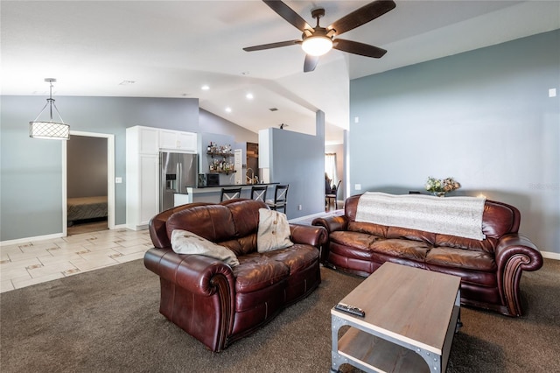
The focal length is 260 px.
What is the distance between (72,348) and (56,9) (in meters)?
2.83

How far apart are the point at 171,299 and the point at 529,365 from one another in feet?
8.34

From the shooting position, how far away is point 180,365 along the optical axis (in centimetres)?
169

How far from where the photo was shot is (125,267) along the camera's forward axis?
3.51 m

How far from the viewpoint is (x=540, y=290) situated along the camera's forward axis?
2.70 m

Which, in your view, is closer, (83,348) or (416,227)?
(83,348)

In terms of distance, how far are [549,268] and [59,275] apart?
20.2 feet

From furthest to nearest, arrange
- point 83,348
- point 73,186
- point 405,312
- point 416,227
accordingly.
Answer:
point 73,186
point 416,227
point 83,348
point 405,312

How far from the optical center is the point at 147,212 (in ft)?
19.4

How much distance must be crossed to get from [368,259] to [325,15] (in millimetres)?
2914

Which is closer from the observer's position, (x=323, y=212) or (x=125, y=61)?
(x=125, y=61)

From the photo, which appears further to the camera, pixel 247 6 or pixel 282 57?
pixel 282 57

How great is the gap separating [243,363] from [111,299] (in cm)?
174

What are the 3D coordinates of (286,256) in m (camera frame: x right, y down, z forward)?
(0.06, 0.66, 2.45)

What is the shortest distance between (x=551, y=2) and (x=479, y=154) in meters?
1.99

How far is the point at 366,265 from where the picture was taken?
9.90 ft

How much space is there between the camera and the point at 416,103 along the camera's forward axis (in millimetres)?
4680

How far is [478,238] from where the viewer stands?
9.19ft

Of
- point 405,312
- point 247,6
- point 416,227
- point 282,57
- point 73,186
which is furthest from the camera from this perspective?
point 73,186

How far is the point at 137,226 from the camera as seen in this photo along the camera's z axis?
579 centimetres

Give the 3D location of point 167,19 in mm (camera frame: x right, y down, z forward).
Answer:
(-1203, -1783, 2781)

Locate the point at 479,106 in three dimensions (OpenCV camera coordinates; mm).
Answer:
(3179, -1273, 4133)

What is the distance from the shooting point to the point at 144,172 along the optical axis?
5.87 metres
